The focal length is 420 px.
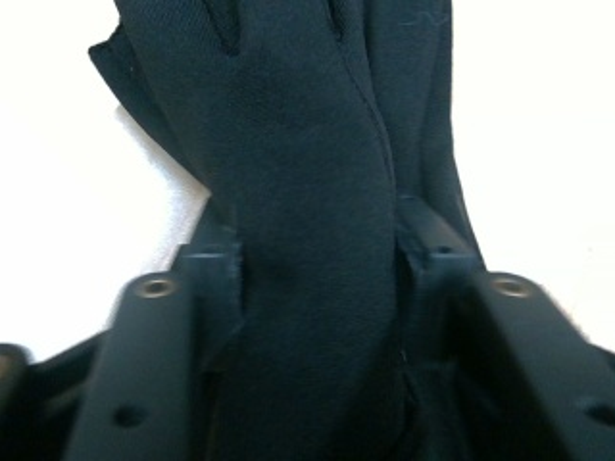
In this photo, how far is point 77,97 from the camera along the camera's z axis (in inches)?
4.43

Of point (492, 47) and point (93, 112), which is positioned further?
point (492, 47)

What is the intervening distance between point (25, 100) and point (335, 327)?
0.356ft

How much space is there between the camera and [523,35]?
0.158 meters

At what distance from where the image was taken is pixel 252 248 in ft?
0.305

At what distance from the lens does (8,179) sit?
0.110 metres

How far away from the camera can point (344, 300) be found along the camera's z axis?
92mm

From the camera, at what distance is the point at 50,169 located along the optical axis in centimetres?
11.3

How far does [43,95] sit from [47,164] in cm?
2.2

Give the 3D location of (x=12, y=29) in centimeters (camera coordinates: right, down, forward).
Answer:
(-8.8, -6.0, 11.9)

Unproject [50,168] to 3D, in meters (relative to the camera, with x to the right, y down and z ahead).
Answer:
(-0.073, -0.018, 0.113)

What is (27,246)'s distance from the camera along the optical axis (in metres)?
0.107

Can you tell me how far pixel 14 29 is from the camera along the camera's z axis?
0.119 meters
